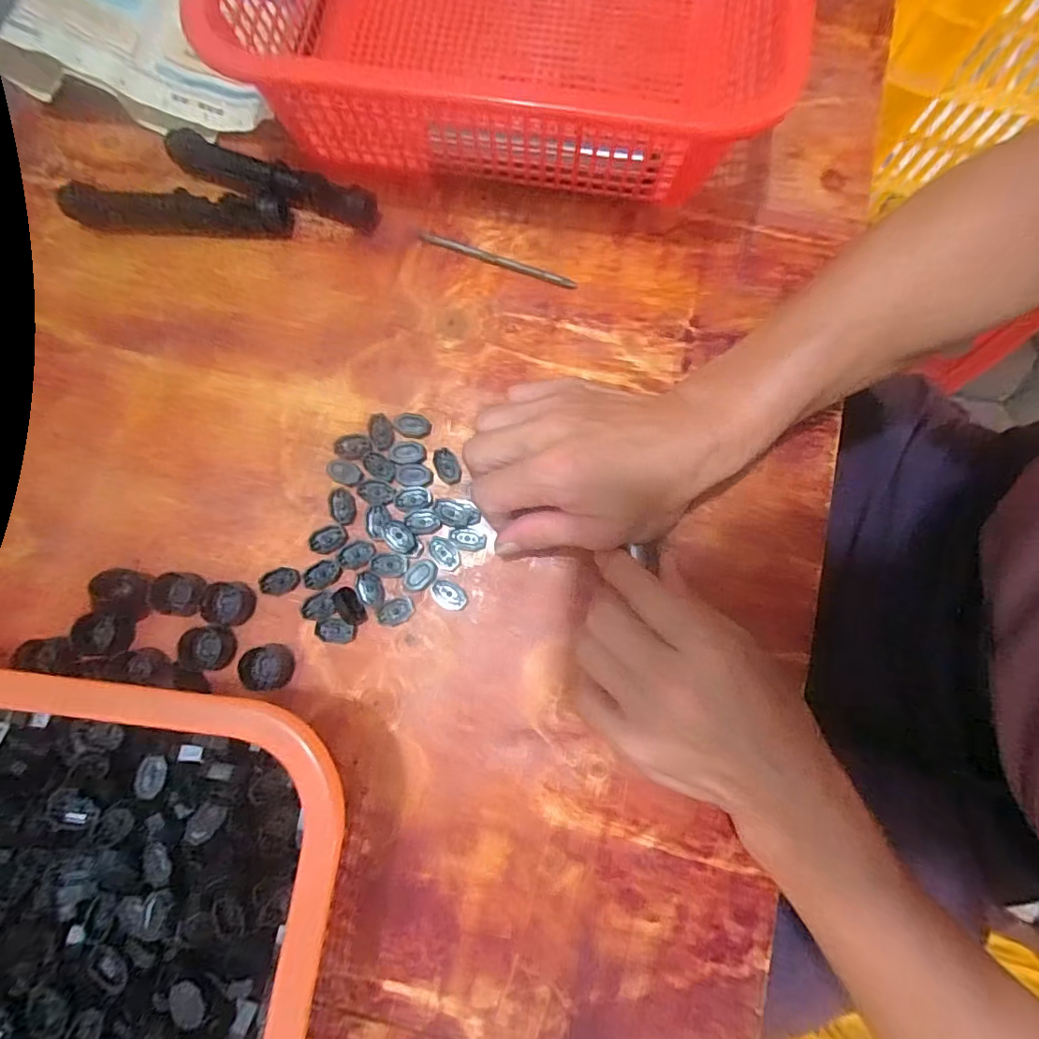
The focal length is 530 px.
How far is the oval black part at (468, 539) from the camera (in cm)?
32.0
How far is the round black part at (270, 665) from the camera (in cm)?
30.4
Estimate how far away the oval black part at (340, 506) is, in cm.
32.2
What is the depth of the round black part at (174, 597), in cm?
31.0
